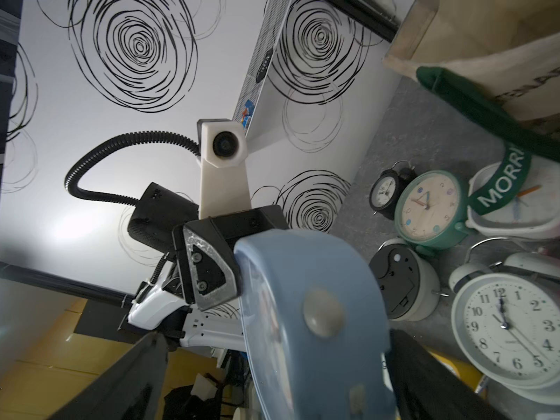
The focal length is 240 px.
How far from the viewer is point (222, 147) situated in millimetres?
194

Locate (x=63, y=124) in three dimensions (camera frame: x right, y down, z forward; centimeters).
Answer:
(-59.7, -22.0, 63.2)

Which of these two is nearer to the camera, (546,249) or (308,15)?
(546,249)

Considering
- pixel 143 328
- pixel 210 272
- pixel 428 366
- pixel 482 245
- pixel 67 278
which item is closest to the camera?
pixel 428 366

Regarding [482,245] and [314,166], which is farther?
[314,166]

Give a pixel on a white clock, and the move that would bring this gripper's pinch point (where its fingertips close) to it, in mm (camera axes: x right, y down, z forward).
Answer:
[527,211], offset (285, -49, 179)

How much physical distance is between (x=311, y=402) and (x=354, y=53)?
0.808 m

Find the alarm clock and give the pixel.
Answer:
(310, 309)

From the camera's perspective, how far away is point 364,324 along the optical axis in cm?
8.1

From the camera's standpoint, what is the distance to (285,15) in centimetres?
57.6

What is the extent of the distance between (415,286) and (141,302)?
0.447 m

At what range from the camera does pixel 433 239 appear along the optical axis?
1.204ft

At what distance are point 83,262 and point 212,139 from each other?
82.9cm

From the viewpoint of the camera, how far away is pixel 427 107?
52.5 cm

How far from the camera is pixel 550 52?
0.145m

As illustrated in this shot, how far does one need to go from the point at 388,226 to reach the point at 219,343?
0.434 metres

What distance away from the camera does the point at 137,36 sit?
602 mm

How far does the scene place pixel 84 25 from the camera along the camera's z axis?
0.581 meters

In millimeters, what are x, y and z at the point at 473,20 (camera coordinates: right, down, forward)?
(221, -202, 271)
